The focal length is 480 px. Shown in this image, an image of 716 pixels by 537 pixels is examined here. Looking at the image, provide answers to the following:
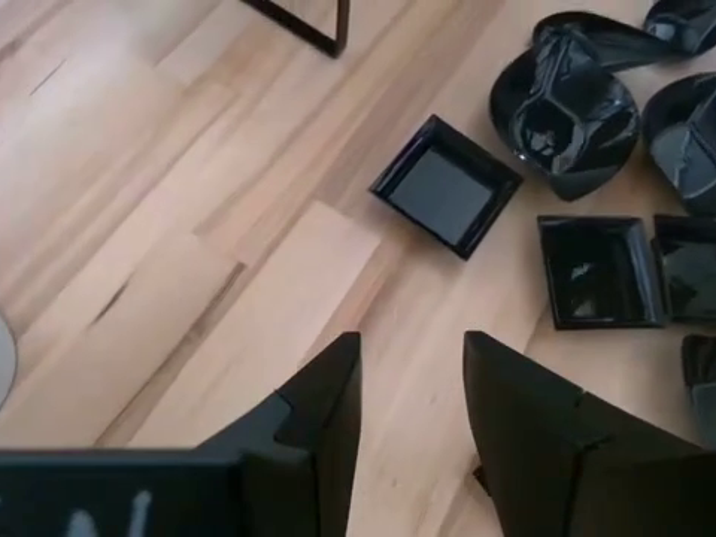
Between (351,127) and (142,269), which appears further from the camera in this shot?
(351,127)

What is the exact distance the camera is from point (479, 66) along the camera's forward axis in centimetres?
30.1

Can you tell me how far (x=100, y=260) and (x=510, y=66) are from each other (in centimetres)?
24.5

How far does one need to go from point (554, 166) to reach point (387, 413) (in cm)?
15.5

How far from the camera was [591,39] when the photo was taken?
30.3 centimetres

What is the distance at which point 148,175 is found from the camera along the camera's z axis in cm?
25.3

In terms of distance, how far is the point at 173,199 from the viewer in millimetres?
250

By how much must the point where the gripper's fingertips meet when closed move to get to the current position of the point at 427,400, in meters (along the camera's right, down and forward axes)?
(0.020, 0.043, 0.122)

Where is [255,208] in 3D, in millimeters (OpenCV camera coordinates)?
(-53, -31, 254)

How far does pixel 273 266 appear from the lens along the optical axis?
245 mm

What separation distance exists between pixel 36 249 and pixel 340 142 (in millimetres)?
162

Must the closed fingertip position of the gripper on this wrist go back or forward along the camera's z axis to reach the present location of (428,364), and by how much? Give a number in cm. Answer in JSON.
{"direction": "forward", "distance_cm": 12.8}

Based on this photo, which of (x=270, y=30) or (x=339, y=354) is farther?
(x=270, y=30)

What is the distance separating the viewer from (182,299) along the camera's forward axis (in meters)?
0.235

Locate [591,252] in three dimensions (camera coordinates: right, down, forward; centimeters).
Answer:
(12.6, -0.8, 25.5)

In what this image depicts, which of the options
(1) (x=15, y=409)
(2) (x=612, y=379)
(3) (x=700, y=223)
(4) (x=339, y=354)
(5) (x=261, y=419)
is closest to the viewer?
(5) (x=261, y=419)

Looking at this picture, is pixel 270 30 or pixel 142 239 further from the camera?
pixel 270 30

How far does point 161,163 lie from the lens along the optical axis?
256 mm

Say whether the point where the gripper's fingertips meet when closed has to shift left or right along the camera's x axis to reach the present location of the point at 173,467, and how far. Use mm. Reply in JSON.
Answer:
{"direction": "left", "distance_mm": 27}

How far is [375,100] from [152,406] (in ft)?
0.660

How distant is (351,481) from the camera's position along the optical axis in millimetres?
88

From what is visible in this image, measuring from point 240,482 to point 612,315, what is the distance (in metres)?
0.251

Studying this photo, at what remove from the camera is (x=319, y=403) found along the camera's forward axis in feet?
0.234

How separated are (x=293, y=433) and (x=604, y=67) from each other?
0.321 m

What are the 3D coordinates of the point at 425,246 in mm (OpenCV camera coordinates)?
(36, -11, 257)

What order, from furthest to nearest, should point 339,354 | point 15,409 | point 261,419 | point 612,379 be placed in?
point 612,379 → point 15,409 → point 339,354 → point 261,419

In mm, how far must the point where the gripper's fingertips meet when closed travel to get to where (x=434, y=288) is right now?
144
